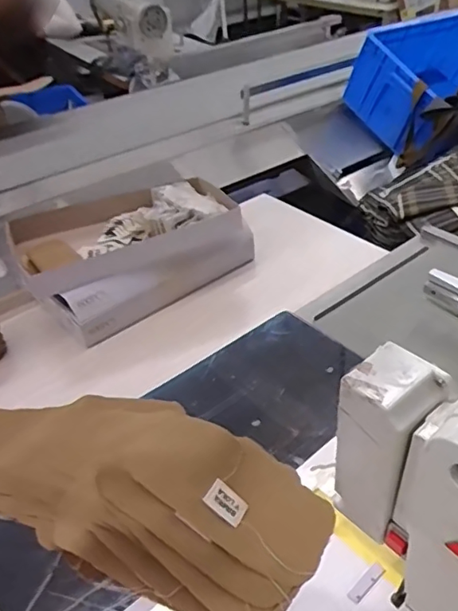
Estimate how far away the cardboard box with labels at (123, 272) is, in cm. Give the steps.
Edges: (33, 298), (231, 199)
Real span ≈ 33.3 cm
Span in pixels = √((231 - 33)² + (298 - 199)²) = 221 px
Focal length ≈ 540 px
Depth = focal length × real span / span in pixels = 540 × 33.3 / 221 = 81.4 cm
